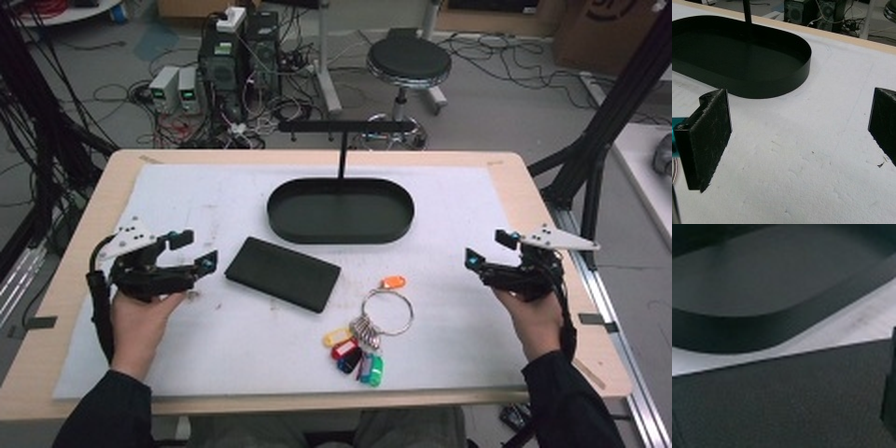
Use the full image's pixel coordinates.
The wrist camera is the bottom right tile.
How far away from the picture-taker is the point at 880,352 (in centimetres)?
29.7

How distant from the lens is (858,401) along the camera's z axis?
0.257 m

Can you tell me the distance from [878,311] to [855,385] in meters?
0.113

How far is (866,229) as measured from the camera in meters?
0.478

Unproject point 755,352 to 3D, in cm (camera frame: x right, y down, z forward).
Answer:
(-2.0, 1.1, 29.6)

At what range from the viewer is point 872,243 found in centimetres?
46.7

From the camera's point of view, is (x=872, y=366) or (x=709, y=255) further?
(x=709, y=255)

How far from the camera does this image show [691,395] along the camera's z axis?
0.236 meters

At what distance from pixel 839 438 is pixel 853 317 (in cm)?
13.7

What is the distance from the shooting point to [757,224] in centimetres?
46.0

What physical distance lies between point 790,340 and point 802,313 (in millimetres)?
21

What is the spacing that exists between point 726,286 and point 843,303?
0.301ft

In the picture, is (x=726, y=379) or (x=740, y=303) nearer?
(x=726, y=379)

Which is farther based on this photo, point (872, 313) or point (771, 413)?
point (872, 313)

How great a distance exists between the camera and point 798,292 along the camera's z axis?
0.368 metres

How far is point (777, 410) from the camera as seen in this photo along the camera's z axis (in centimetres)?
24.0

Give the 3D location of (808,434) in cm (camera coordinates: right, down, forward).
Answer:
(1.2, 5.0, 23.1)
